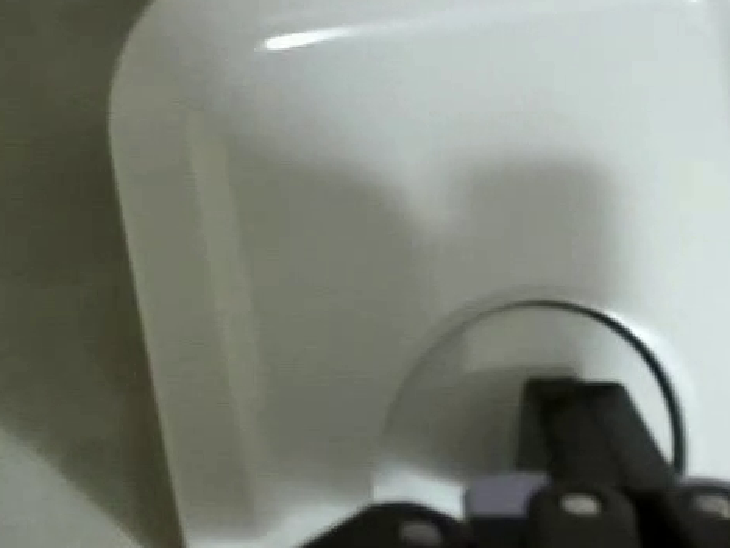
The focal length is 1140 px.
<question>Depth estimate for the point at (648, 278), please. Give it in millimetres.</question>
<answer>Around 173 millimetres.</answer>
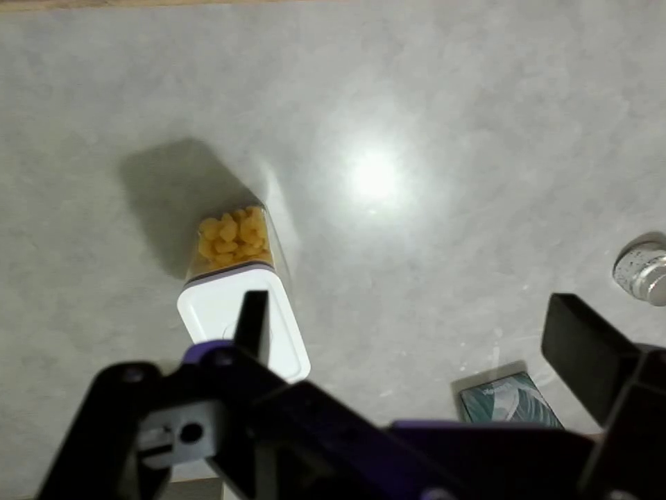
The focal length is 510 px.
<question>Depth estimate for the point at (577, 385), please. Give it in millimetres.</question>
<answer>Around 143 millimetres.</answer>
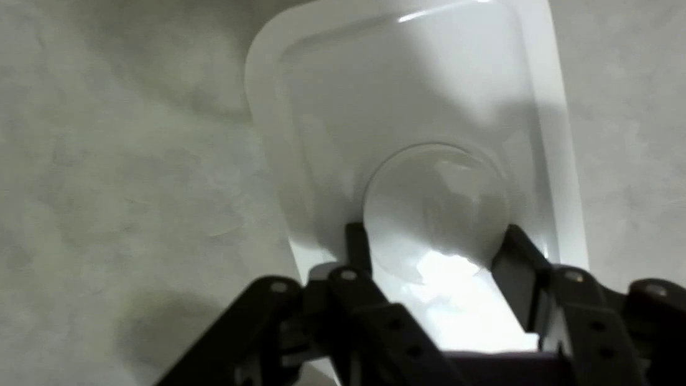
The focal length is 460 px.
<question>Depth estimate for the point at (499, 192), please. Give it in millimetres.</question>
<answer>Around 162 millimetres.</answer>
